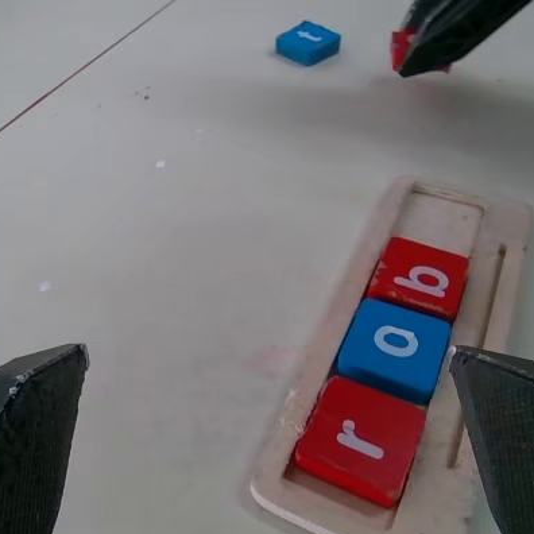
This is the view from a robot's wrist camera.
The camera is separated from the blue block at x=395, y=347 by 17.8 cm.
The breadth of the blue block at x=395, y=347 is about 3.2 cm.
